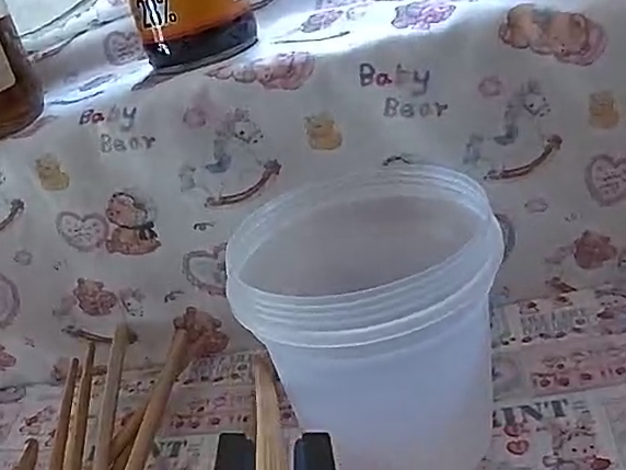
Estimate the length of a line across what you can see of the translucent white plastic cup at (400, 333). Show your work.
Real size ≈ 8.2 cm
Opposite edges: (255, 338), (492, 331)
Size in pixels = sqrt((492 - 255)^2 + (338 - 331)^2) = 237 px
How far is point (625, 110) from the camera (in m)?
0.276
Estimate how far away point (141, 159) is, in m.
0.308
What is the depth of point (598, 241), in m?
0.312
